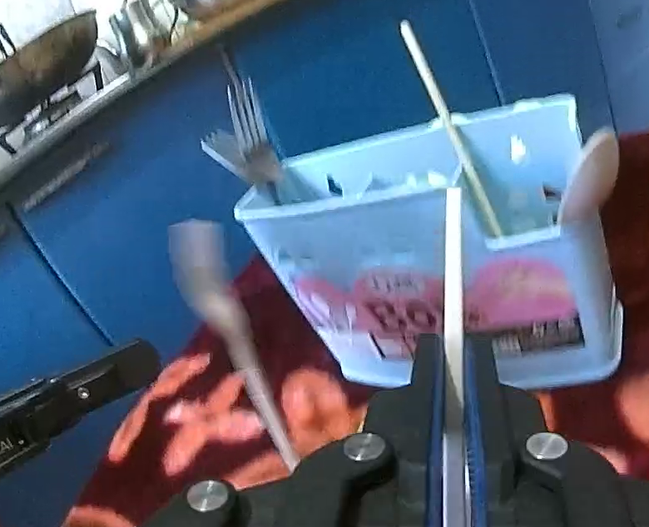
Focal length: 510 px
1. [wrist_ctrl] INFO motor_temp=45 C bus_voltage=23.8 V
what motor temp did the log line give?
The motor temp was 45 C.
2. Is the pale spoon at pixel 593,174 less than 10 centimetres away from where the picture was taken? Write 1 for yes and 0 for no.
0
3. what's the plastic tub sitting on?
a red patterned cloth
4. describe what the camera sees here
A gripper holds a thin pale stick-like item in front of a light plastic tub of utensils on a red floral cloth, with blue cabinets and a stove behind.
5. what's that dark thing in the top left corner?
It's a pan on the stove.
